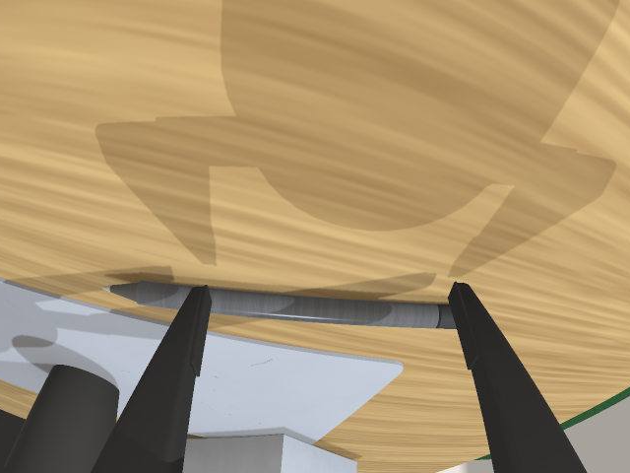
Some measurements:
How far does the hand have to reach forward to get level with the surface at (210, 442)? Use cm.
around 3 centimetres

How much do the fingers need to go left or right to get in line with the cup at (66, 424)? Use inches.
6 inches left

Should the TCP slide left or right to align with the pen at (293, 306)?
left

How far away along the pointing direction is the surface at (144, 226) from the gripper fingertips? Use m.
around 0.01 metres

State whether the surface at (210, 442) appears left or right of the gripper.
left

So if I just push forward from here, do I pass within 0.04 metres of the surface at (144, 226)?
no

